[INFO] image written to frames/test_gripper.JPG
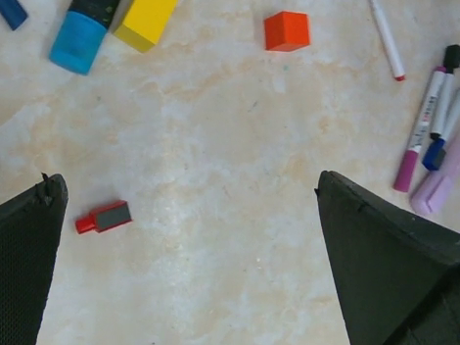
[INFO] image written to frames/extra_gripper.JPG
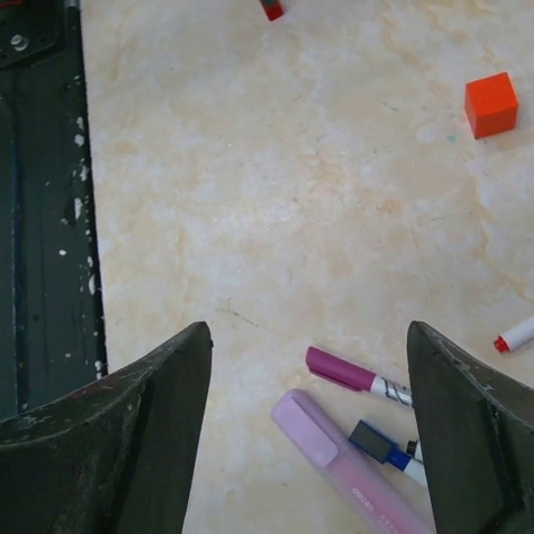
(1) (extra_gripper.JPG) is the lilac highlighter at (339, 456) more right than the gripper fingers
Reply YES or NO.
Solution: YES
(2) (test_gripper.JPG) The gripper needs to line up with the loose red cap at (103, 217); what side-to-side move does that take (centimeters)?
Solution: left by 5.6 centimeters
